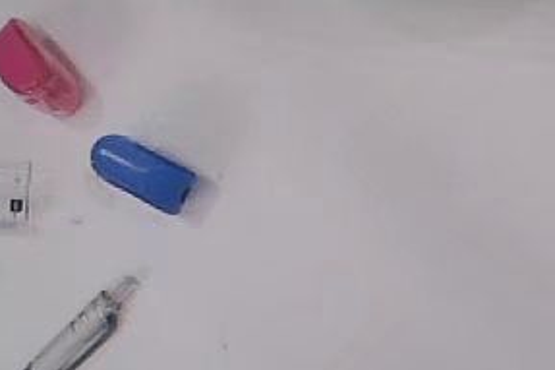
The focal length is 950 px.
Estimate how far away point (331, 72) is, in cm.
39.6
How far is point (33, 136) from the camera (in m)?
0.409
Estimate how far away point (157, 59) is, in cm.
40.5
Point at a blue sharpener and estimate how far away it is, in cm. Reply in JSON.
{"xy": [136, 169], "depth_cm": 36.6}
